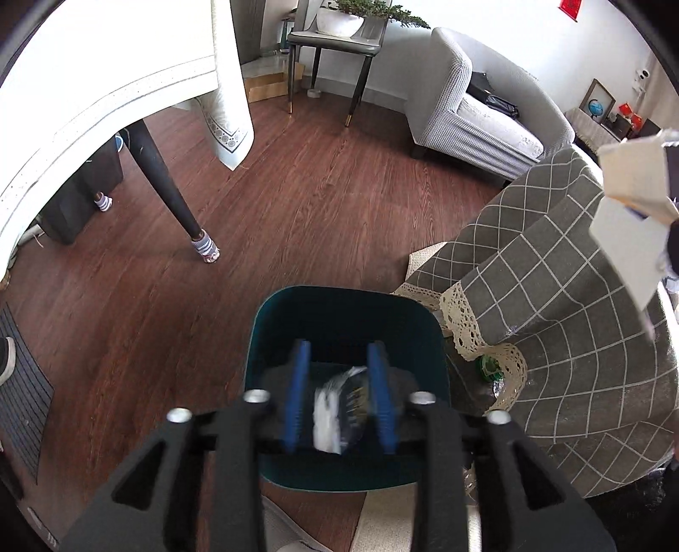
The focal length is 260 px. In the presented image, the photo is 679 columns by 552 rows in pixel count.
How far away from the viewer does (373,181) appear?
883 mm

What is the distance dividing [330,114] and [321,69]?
43.9 centimetres

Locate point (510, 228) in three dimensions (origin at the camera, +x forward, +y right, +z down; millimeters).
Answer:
(305, 246, -75)

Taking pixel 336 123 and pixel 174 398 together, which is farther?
pixel 336 123

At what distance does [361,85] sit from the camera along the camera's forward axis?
0.920 m

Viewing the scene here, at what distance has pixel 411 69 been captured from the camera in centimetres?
107.6

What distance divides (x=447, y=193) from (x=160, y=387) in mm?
1132

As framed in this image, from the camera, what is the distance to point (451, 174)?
1039 mm

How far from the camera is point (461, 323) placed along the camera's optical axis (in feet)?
0.849

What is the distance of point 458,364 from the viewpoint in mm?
439

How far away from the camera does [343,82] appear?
125.7cm

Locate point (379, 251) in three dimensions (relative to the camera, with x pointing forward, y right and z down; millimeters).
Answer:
(718, 116, -83)

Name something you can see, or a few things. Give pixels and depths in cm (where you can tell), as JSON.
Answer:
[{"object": "dark teal bin", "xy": [263, 340], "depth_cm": 29.1}, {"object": "crumpled clear wrapper", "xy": [340, 408]}, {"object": "grey checked cloth", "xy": [573, 340]}]

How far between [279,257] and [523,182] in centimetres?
55.7

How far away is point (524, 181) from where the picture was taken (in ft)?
0.879

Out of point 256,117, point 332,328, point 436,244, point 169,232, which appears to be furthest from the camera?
point 256,117

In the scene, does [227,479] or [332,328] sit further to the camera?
[332,328]

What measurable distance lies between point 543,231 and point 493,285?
3.09 inches
